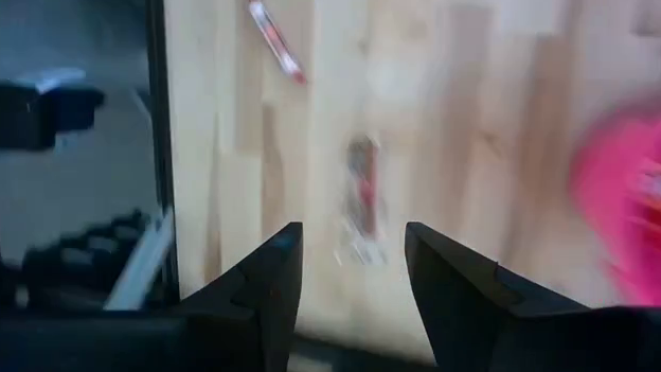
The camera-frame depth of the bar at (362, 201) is 11.9 inches.
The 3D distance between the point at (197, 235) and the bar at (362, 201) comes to 7.1 inches.
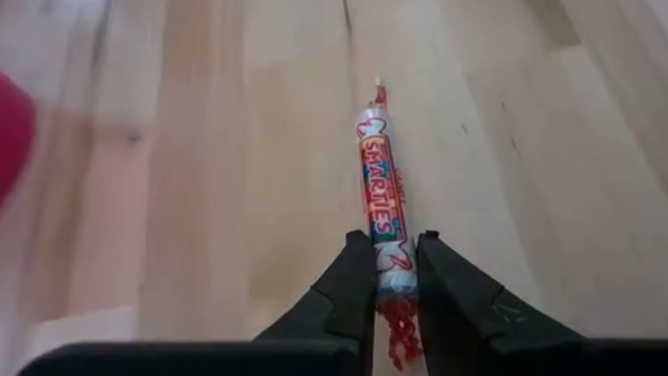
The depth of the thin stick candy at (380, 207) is 4.3 inches.
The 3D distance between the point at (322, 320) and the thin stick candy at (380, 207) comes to 1.9 inches.
